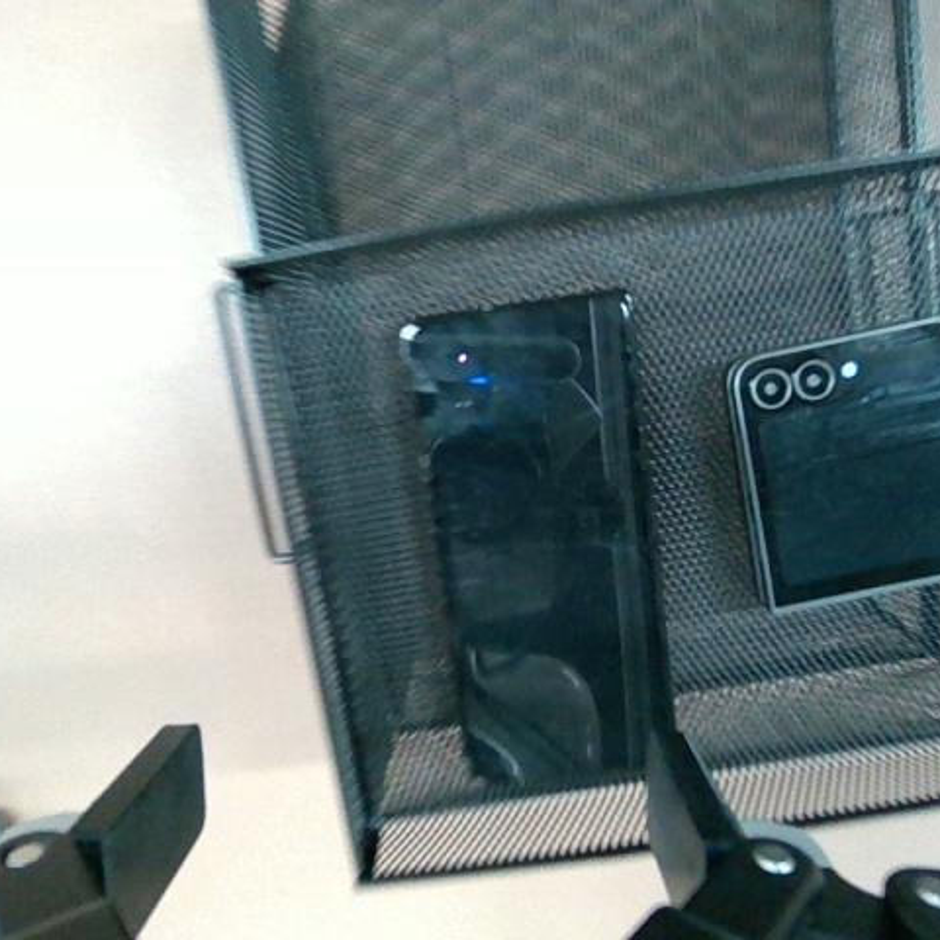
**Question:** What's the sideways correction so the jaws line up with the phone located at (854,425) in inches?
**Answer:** Right: 5.0 inches

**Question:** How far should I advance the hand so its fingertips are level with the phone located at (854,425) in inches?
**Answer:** 3.0 inches

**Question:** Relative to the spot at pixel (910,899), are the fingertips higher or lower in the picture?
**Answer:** Higher

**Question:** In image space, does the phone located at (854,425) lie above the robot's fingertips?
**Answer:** Yes

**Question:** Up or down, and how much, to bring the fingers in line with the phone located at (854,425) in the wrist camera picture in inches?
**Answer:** Up: 2.6 inches

